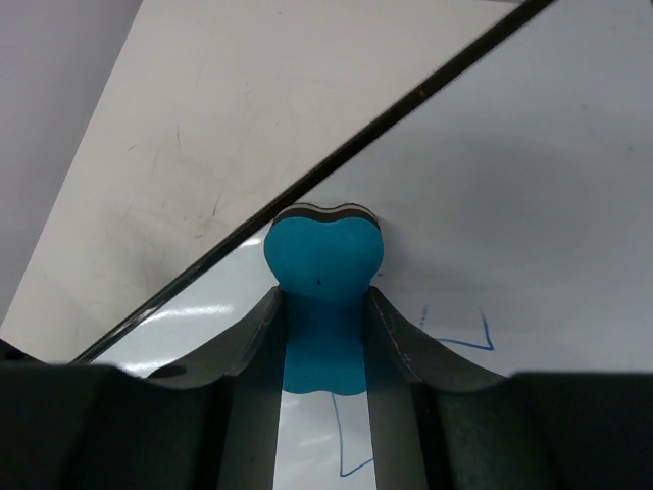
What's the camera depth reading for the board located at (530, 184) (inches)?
approx. 5.2 in

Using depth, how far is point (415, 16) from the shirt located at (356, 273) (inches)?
not in frame

